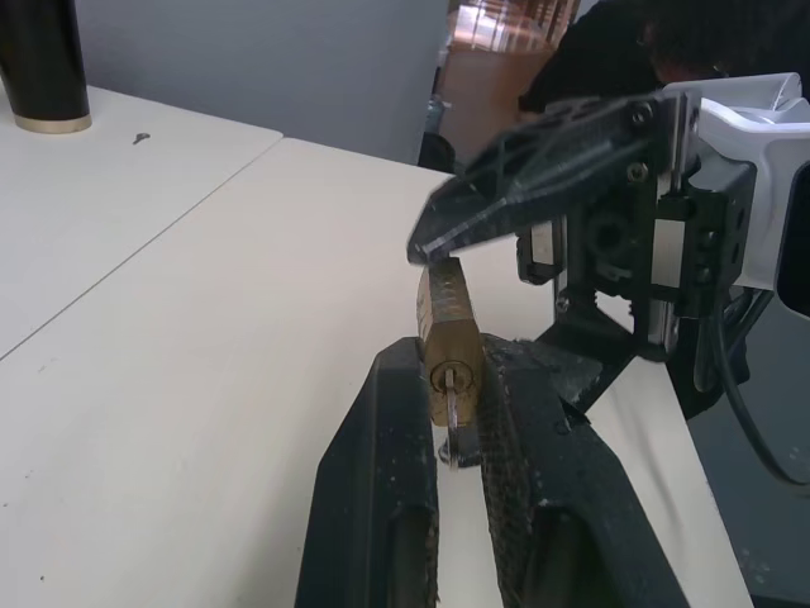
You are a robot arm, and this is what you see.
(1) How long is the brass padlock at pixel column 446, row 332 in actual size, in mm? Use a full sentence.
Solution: Based on the photo, the length of the brass padlock at pixel column 446, row 332 is estimated at 33 mm.
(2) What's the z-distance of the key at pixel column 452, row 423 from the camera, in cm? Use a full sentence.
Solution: Relative to the camera, the key at pixel column 452, row 423 sits at a depth of 9 cm.
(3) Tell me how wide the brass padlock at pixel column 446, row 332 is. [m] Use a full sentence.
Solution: Side to side, the width of the brass padlock at pixel column 446, row 332 is about 0.01 m.
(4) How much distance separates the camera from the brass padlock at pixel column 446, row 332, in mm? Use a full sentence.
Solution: The brass padlock at pixel column 446, row 332 has a depth from the camera of 90 mm.
